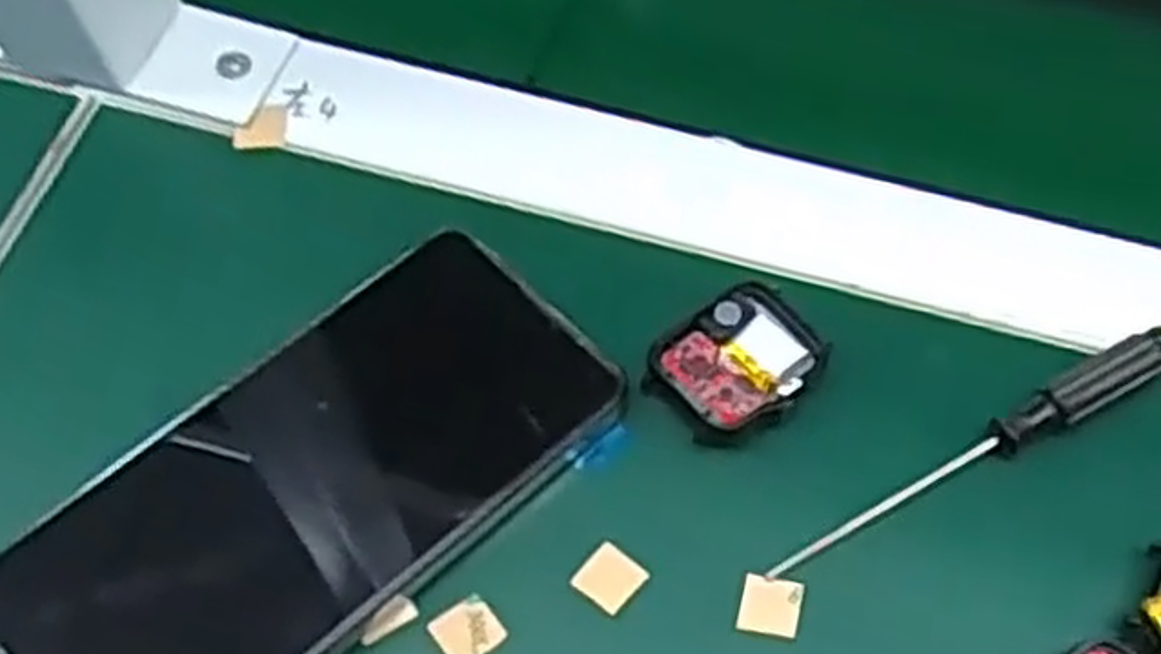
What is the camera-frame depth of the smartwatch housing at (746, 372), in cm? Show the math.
Opposite edges: (697, 440), (811, 326)
Real span parallel to the image plane ≈ 4.5 cm
Span in the image = √((811 − 697)² + (440 − 326)²) = 161 px
Focal length ≈ 1270 px
Depth = focal length × real span ÷ span in the image = 1270 × 4.5 ÷ 161 = 35.5 cm
